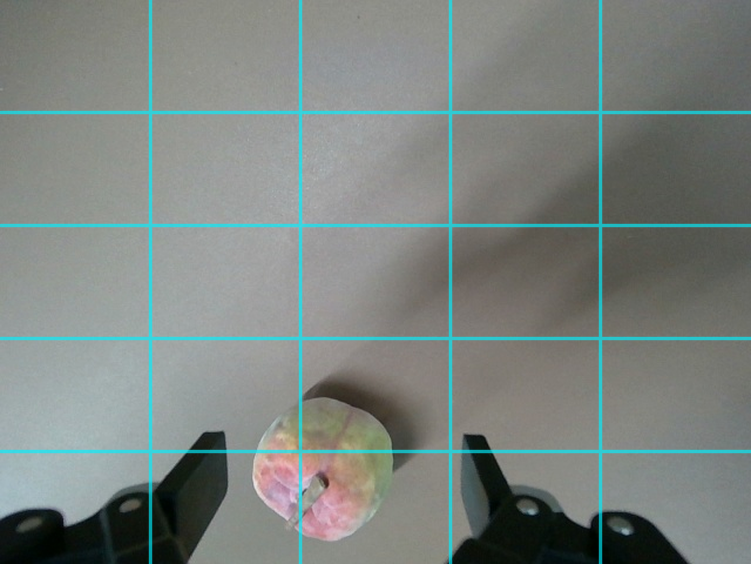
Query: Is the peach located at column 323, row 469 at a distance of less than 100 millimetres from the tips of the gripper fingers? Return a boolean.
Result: True
